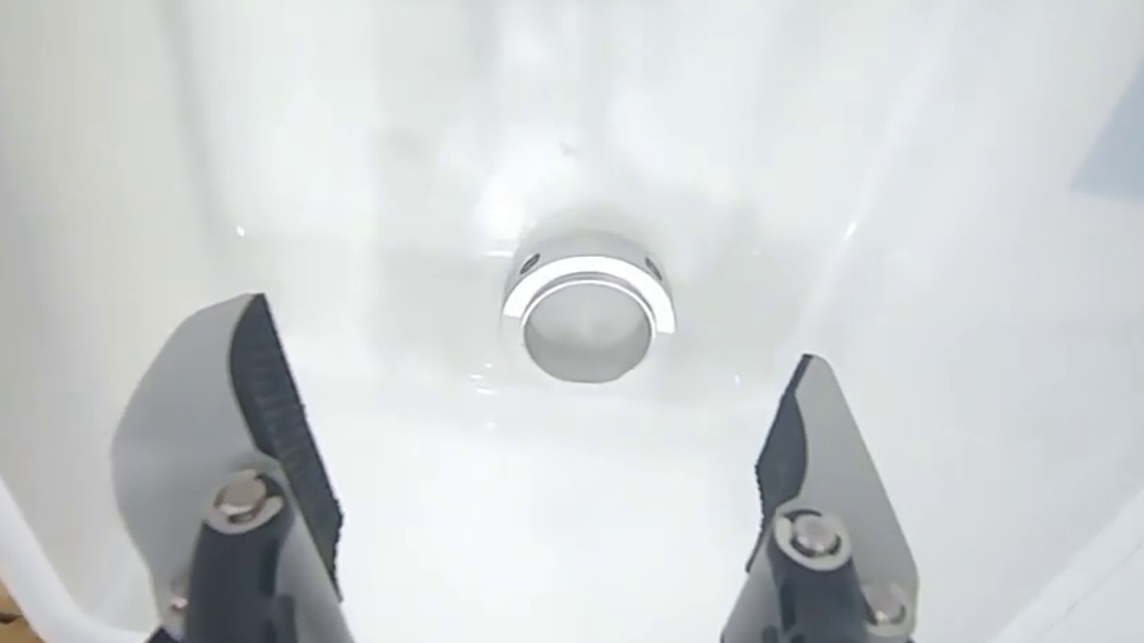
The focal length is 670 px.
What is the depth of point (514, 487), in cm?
25.1
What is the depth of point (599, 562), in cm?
27.8
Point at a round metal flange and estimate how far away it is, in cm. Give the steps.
Pixel: (586, 308)
Opposite edges: (510, 333), (664, 282)
Span in the image = √((664 - 510)² + (333 - 282)²) = 162 px
Real span ≈ 4.5 cm
Distance from the camera = focal length × real span / span in the image = 670 × 4.5 / 162 = 18.6 cm
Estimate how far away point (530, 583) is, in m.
0.292
